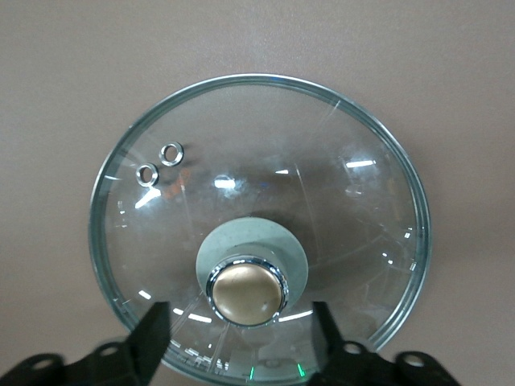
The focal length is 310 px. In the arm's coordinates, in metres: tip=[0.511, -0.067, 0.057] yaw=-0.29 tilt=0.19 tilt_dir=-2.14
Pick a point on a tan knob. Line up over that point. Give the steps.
Tan knob: at (247, 293)
Spot straight below the gripper: (241, 306)
Gap right in the picture ≈ 0.003 m
Gap up in the picture ≈ 0.008 m
Picture right, in the arm's axes = (cos(yaw), sin(yaw)) = (cos(-0.29), sin(-0.29)) = (0.958, -0.286)
Picture up, in the arm's axes = (-sin(yaw), cos(yaw)) = (0.286, 0.958)
Move = gap right · picture right + gap up · picture up = 0.003 · (0.958, -0.286) + 0.008 · (0.286, 0.958) = (0.005, 0.007) m
Target = tip + move = (0.511, -0.067) + (0.005, 0.007) = (0.516, -0.060) m
Distance to move = √(0.005² + 0.007²) = 0.009 m
Lined up to begin with (within 0.02 m)? 0.009 < 0.02, so yes
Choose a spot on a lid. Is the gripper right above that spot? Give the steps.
Lid: at (274, 154)
Spot straight below the gripper: (241, 306)
Gap right in the picture ≈ 0.018 m
Gap up in the picture ≈ 0.074 m
Picture right, in the arm's axes = (cos(yaw), sin(yaw)) = (cos(-0.29), sin(-0.29)) = (0.958, -0.286)
Picture up, in the arm's axes = (-sin(yaw), cos(yaw)) = (0.286, 0.958)
Move = gap right · picture right + gap up · picture up = 0.018 · (0.958, -0.286) + 0.074 · (0.286, 0.958) = (0.038, 0.066) m
Target = tip + move = (0.511, -0.067) + (0.038, 0.066) = (0.549, -0.001) m
Distance to move = √(0.038² + 0.066²) = 0.076 m
Lined up (within 0.02 m)? 0.076 ≥ 0.02, so no
